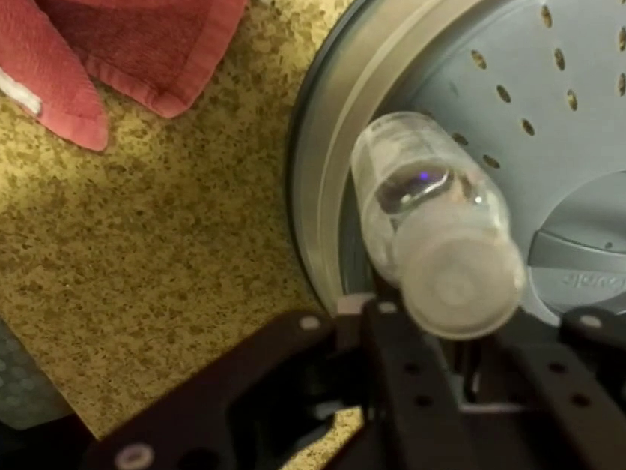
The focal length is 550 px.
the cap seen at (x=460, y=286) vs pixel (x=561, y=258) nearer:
the cap seen at (x=460, y=286)
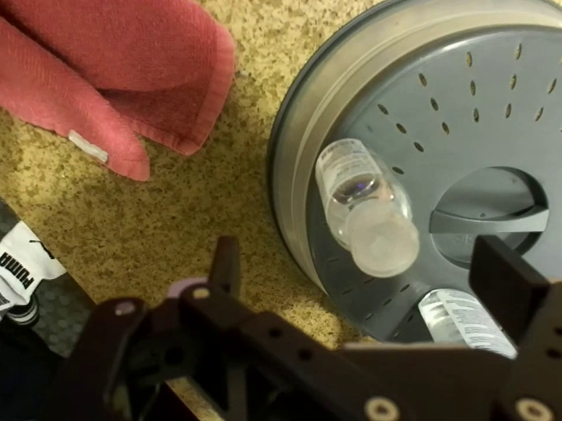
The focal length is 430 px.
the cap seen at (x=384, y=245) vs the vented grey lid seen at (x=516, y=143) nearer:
the cap
